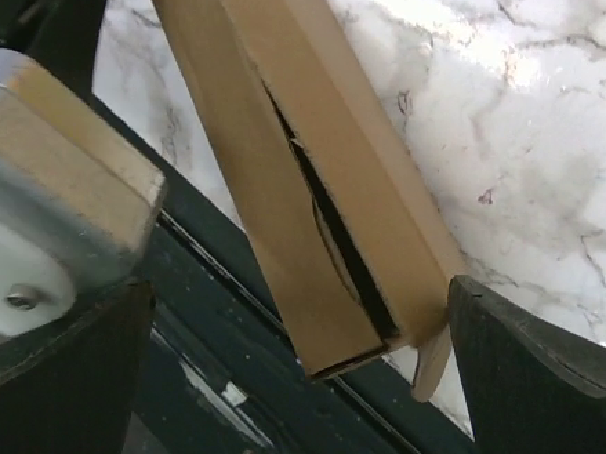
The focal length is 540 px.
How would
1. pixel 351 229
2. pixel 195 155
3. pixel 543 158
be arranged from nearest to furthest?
1. pixel 351 229
2. pixel 543 158
3. pixel 195 155

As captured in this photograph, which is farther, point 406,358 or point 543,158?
point 406,358

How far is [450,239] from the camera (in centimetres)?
27.2

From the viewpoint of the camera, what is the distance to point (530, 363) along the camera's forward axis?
0.292 feet

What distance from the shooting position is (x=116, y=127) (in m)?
0.391

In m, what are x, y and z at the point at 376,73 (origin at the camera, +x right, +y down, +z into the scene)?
(0.041, -0.087, 0.304)

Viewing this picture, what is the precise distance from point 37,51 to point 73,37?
0.88 inches

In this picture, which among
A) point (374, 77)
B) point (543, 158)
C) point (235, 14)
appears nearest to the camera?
point (235, 14)

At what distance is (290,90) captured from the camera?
0.164 meters

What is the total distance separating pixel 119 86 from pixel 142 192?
0.314m

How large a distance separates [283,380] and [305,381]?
15 mm

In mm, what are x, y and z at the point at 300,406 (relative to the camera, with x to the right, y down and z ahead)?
(-2, 112, 339)

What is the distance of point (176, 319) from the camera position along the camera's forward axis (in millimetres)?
376

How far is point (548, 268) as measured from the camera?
271 mm

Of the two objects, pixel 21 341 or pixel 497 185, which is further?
pixel 497 185

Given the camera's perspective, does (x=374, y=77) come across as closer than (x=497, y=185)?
No

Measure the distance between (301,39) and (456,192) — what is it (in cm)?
14.3

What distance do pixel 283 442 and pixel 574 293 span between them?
19.6 centimetres

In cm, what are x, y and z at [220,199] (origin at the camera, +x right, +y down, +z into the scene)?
(-5.4, -1.8, 35.6)

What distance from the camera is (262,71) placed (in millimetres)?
163

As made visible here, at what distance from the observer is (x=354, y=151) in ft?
0.547

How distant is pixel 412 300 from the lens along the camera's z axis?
0.150 meters

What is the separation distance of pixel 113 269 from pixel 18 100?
0.033 metres
